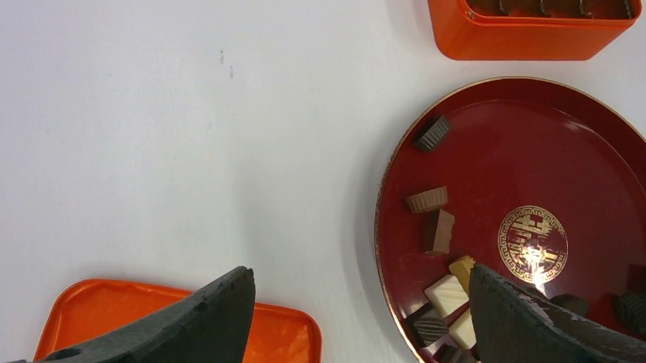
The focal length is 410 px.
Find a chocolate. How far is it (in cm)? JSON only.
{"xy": [440, 220], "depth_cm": 32.8}
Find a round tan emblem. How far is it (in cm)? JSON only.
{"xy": [532, 236], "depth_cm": 36.3}
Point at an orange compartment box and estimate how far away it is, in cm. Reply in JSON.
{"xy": [474, 36], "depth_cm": 35.8}
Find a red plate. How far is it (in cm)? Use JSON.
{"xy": [540, 156], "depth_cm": 38.3}
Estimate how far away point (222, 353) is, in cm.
11.4
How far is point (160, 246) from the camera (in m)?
0.301
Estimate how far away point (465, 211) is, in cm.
35.5
